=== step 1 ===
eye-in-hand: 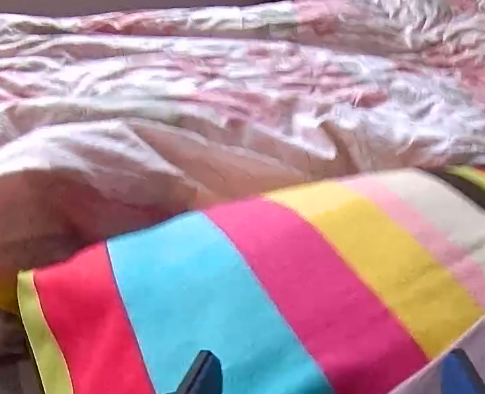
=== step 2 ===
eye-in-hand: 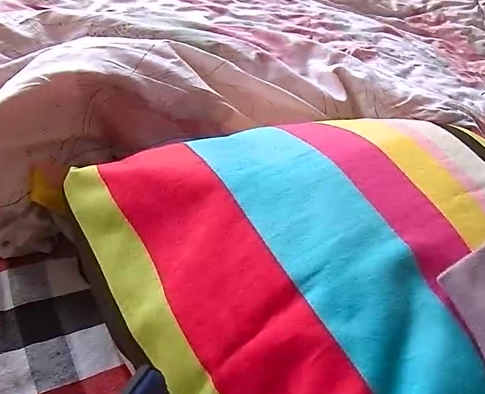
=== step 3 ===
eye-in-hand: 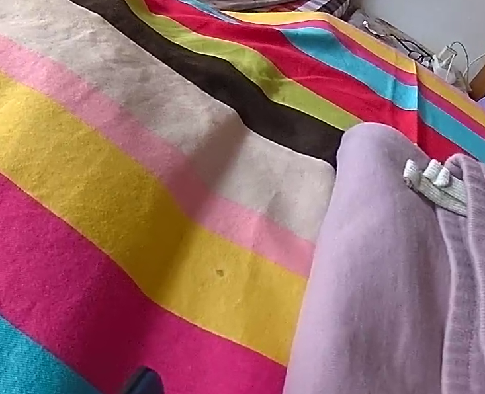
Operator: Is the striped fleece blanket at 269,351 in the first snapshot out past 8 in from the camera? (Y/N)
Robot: N
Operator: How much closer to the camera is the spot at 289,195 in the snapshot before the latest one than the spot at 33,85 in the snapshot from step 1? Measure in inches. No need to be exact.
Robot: 16 in
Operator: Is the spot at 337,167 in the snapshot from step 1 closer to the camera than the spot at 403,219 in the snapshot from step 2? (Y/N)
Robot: N
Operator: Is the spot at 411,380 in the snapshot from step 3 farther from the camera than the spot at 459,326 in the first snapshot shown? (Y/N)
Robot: N
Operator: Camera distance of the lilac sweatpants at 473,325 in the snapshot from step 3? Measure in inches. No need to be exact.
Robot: 6 in
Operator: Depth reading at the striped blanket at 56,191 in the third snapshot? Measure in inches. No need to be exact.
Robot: 6 in
